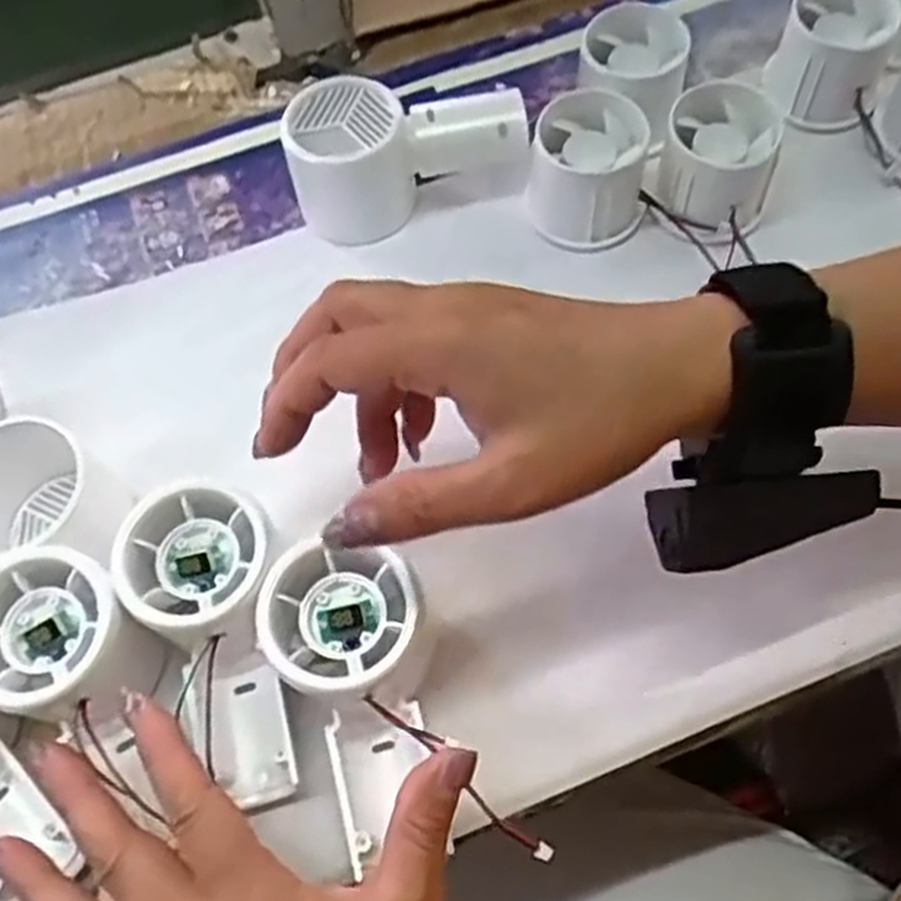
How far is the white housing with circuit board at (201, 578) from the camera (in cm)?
35.9
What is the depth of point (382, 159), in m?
0.425
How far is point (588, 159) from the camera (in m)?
0.423
